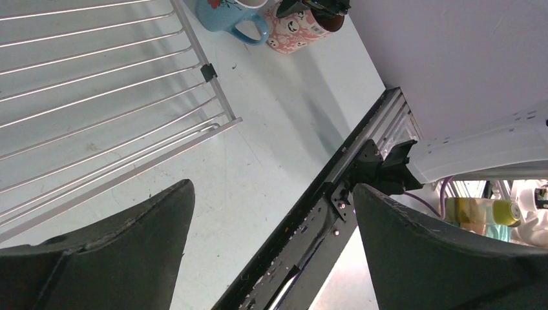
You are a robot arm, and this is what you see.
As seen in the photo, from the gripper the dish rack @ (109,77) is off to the left.
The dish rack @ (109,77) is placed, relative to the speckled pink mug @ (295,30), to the left in this shot.
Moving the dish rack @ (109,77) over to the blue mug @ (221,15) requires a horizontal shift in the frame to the right.
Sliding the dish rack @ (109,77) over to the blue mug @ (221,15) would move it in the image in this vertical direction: up.
